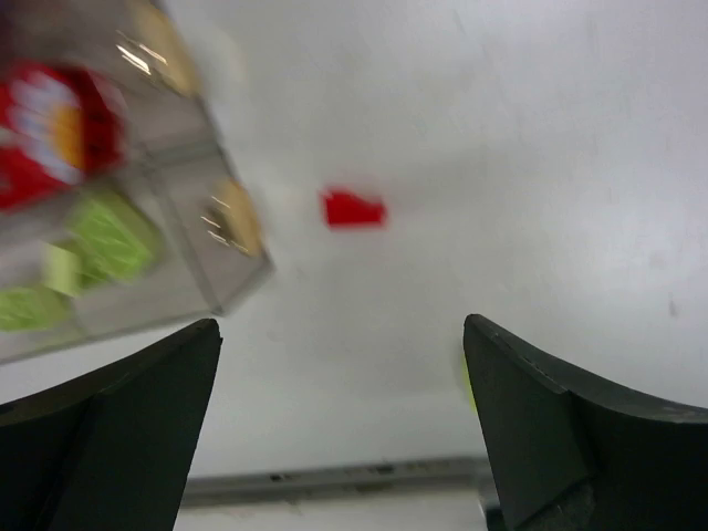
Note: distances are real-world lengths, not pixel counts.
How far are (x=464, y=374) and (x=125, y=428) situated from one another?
0.22m

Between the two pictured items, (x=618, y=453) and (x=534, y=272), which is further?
(x=534, y=272)

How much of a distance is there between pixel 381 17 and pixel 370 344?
184 millimetres

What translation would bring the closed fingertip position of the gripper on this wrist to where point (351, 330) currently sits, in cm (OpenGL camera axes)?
(0.2, -2.0, -13.0)

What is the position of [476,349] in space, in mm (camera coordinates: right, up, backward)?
(36, -24, -132)

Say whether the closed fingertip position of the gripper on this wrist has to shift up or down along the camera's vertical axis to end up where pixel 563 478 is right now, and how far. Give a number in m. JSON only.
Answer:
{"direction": "down", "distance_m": 0.018}

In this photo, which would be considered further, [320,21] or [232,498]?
[232,498]

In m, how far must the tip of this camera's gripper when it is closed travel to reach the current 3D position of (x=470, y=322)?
0.04

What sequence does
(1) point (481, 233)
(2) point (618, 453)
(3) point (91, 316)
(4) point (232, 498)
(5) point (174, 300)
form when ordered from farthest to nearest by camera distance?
(4) point (232, 498)
(3) point (91, 316)
(5) point (174, 300)
(1) point (481, 233)
(2) point (618, 453)

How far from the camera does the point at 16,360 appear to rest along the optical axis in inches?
14.09

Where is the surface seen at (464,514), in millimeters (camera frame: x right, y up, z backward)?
(78, -179, -314)

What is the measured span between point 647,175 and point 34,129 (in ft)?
1.05

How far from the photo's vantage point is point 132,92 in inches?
9.87

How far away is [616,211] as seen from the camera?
8.65 inches

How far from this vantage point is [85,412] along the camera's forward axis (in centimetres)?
7.6

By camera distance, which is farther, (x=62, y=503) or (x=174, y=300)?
(x=174, y=300)

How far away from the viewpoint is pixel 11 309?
306 mm

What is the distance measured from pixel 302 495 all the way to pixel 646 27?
1.210 ft

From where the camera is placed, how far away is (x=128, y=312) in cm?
31.4

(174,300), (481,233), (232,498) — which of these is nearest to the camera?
(481,233)

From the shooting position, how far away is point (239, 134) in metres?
0.25

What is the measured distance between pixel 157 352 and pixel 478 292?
7.34 inches

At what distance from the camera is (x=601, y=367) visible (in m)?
0.25

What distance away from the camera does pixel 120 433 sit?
8.6 centimetres

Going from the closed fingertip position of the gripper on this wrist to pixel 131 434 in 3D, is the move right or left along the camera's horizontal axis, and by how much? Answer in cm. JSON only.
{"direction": "left", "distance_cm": 4.2}

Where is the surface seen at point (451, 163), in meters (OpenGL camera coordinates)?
(0.050, 0.055, -0.228)

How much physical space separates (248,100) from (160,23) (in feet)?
0.18
